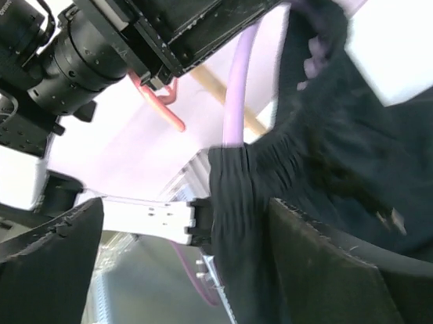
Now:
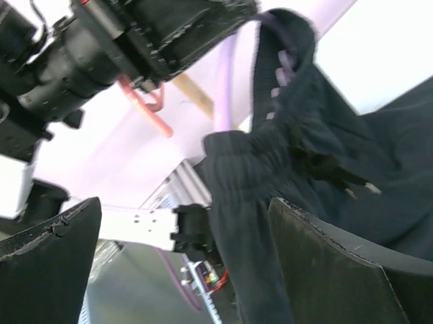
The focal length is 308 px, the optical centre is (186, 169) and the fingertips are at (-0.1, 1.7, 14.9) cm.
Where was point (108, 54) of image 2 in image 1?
[114, 47]
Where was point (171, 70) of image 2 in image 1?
[183, 64]
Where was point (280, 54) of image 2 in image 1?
[311, 42]
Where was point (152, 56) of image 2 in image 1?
[163, 49]
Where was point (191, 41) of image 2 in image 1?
[206, 33]
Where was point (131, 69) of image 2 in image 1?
[138, 64]
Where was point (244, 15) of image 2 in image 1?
[266, 3]
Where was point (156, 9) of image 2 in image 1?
out of view
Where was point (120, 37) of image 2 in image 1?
[126, 29]
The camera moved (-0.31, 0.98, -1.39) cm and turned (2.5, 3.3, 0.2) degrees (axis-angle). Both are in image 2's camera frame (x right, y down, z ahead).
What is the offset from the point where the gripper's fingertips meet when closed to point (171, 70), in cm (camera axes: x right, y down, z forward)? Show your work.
Match in image 1: (183, 64)
Lens distortion: small
Corrected for the turn = (183, 64) rotated by (-2.5, -3.3, -0.2) degrees = (165, 79)
Shift in y = 79 − 70 = 9 px, too small to triangulate
Estimated depth ≈ 23.7 cm
Right of the camera = (x − centre x) × depth ÷ focal length = (171 − 186) × 23.7 ÷ 308 = -1.2 cm
Down from the camera = (y − centre y) × depth ÷ focal length = (70 − 169) × 23.7 ÷ 308 = -7.6 cm
From the fingertips = (right, down, depth) − fingertips = (-1.2, -7.6, 23.7) − (-0.1, 1.7, 14.9) = (-1.1, -9.3, 8.8) cm
Would the fingertips close on that exact spot? no
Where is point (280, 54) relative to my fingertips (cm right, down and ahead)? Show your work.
Match in image 1: (311, 42)
Lens distortion: small
Corrected for the turn = (311, 42) rotated by (-2.5, -3.3, -0.2) degrees = (289, 60)
Shift in x = 289 − 280 = 9 px, too small to triangulate
Estimated depth ≈ 30.3 cm
Right of the camera = (x − centre x) × depth ÷ focal length = (280 − 186) × 30.3 ÷ 308 = 9.2 cm
Down from the camera = (y − centre y) × depth ÷ focal length = (54 − 169) × 30.3 ÷ 308 = -11.3 cm
From the fingertips = (right, down, depth) − fingertips = (9.2, -11.3, 30.3) − (-0.1, 1.7, 14.9) = (9.3, -13.0, 15.4) cm
Would the fingertips close on that exact spot? no
